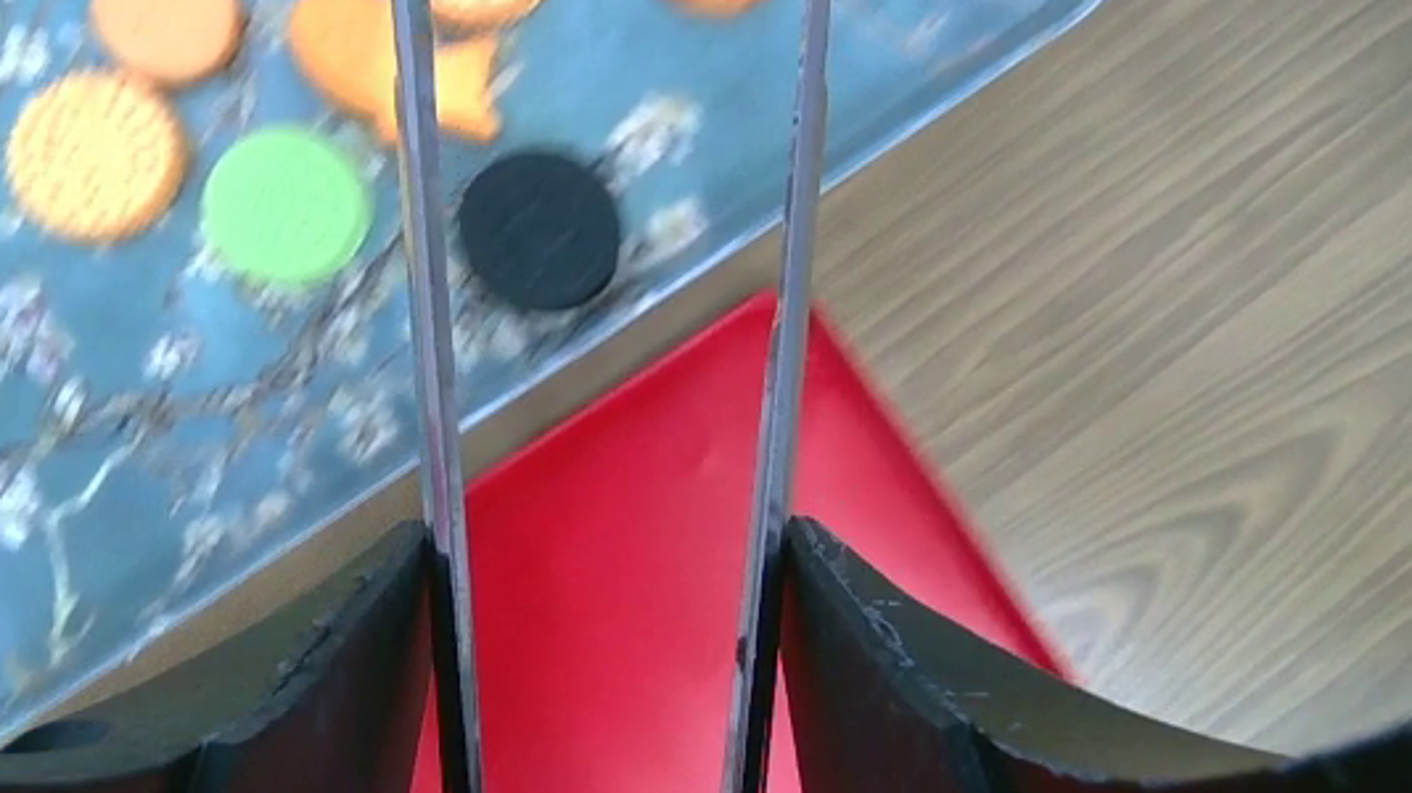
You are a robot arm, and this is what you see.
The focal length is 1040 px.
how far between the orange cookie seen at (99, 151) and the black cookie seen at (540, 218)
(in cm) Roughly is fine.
approximately 12 cm
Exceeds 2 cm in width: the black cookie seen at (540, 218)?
yes
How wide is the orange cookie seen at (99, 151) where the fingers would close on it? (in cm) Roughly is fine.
approximately 5 cm
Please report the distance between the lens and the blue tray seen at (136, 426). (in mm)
approximately 285 mm
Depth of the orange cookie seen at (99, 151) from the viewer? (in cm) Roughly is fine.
approximately 28 cm
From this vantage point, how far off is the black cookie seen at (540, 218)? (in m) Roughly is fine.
approximately 0.28 m
